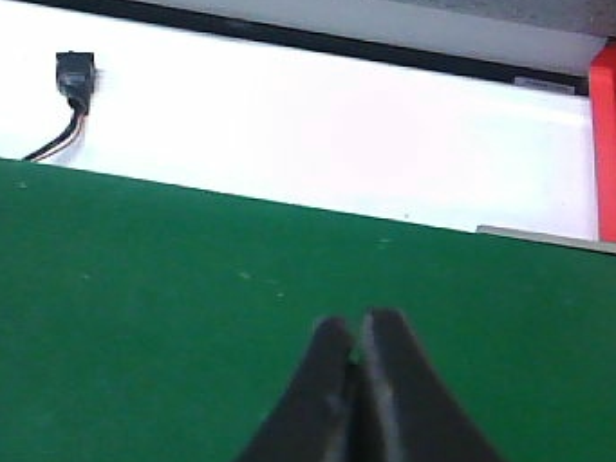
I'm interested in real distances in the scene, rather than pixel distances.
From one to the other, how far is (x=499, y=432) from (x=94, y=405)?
0.481 ft

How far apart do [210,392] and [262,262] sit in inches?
2.34

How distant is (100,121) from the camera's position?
0.503 meters

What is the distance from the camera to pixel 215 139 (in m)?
0.499

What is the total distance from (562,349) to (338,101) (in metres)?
0.226

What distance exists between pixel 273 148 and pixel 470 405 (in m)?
0.210

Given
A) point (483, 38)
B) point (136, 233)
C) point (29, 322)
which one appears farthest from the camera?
point (483, 38)

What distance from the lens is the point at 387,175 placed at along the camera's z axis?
0.491 metres

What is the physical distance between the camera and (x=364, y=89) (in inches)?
20.94

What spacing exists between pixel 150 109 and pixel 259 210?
156 mm

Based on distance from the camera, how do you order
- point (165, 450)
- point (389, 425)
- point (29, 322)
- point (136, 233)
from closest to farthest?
point (389, 425)
point (165, 450)
point (29, 322)
point (136, 233)

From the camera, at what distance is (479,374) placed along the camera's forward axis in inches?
13.63

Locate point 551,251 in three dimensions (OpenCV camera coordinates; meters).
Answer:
(0.105, 0.009, 0.380)

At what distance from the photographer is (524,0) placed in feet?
1.574

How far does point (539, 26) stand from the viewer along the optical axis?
49.7 cm

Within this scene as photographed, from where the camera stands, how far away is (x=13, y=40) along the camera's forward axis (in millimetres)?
539

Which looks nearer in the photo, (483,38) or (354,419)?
(354,419)

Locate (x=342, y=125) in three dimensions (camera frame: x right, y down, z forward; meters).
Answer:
(0.020, -0.061, 0.512)

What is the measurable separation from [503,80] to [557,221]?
0.365 feet

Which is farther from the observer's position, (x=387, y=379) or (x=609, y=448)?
(x=609, y=448)

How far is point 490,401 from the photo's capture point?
34.0 centimetres

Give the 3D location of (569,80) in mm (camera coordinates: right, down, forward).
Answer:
(163, -93, 540)

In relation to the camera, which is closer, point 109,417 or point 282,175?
point 109,417
